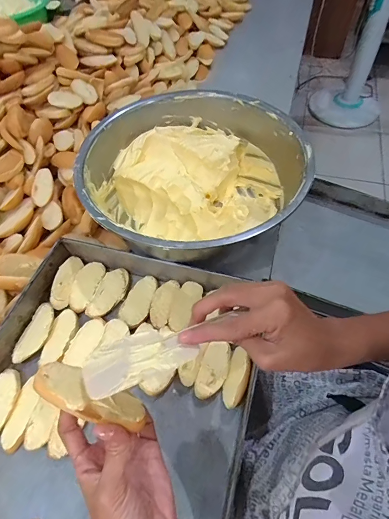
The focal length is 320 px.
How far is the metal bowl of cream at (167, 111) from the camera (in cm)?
60.5
